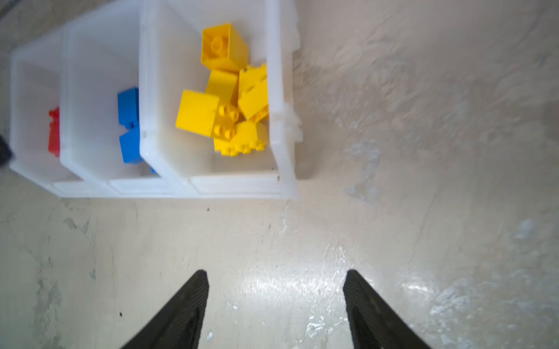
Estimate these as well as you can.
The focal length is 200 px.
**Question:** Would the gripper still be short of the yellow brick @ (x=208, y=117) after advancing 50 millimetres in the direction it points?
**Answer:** yes

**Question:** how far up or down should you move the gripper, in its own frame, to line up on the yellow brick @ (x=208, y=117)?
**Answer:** up by 51 millimetres

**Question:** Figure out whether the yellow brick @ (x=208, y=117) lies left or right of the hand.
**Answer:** left

